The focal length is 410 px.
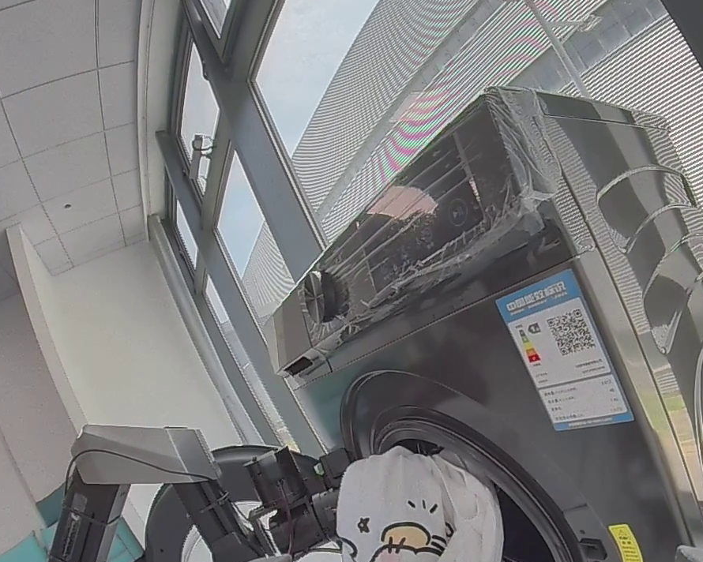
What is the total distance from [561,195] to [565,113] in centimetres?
9.1

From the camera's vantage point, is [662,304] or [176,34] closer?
[662,304]

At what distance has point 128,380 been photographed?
13.223 feet

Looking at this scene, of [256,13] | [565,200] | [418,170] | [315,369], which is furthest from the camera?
[256,13]

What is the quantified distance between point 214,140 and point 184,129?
818mm

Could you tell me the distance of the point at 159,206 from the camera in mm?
4421

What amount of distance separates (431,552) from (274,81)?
1.880 metres

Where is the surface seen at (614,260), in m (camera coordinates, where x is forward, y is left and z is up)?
(0.238, -0.171, 0.019)

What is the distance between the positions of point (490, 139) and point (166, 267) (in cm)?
473.5

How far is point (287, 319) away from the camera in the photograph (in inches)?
24.04

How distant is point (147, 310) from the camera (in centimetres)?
437.1

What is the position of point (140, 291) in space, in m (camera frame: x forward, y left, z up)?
(4.426, 2.258, -0.055)

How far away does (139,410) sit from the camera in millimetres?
3960

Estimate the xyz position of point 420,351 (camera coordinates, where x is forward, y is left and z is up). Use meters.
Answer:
(0.373, -0.062, -0.064)

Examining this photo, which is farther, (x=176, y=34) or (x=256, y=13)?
(x=176, y=34)

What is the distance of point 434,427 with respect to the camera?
40.8cm

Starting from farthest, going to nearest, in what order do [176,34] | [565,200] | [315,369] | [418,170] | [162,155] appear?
1. [162,155]
2. [176,34]
3. [315,369]
4. [418,170]
5. [565,200]

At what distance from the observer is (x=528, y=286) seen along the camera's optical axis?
25.3 cm

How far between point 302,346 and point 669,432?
46.1 centimetres

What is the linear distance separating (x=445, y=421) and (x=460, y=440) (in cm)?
2.6

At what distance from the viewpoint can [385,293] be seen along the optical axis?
14.64 inches

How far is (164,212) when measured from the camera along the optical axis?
4.538 meters

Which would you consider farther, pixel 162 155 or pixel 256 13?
pixel 162 155
